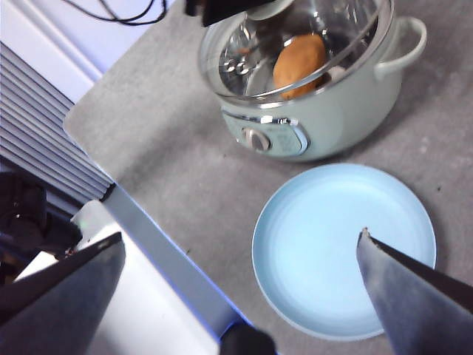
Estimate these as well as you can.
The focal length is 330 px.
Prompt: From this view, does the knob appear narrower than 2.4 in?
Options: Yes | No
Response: Yes

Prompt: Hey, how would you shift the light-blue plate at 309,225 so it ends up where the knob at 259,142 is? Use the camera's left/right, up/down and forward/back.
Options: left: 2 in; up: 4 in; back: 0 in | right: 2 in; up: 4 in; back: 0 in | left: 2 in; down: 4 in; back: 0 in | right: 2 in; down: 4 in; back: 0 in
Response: left: 2 in; up: 4 in; back: 0 in

